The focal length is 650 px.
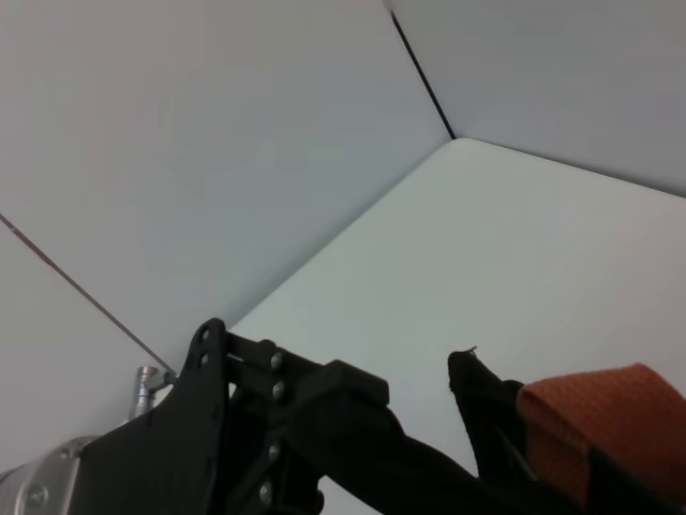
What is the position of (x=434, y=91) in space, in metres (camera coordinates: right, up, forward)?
(0.089, 0.177, 0.688)

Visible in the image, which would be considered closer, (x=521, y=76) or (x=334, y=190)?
(x=521, y=76)

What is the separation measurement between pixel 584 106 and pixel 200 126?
12.99 inches

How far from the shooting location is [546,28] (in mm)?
479

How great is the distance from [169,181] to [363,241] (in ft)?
0.650

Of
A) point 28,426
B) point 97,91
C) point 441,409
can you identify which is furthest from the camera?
point 28,426

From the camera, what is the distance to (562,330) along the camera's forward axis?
17.92 inches

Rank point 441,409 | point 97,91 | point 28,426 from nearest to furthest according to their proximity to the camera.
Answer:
point 441,409, point 97,91, point 28,426

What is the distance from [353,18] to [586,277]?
0.334m

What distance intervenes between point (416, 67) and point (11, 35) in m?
0.376

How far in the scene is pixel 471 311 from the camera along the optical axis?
0.513m

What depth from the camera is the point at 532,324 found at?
0.473 m

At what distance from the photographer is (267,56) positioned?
1.970 ft

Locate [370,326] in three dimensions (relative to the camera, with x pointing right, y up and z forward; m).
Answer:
(0.018, -0.059, 0.568)

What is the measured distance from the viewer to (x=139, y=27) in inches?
21.22

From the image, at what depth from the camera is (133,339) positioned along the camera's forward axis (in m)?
0.644

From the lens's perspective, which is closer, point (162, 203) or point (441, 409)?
point (441, 409)

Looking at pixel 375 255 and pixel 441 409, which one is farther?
pixel 375 255

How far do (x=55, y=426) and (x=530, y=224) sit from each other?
49.1 cm

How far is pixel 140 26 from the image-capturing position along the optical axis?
1.769 ft

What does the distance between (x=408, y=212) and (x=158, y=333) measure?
0.919ft

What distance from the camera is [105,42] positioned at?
1.743 feet

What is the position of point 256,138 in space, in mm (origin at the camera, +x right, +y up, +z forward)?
(-90, 116, 626)
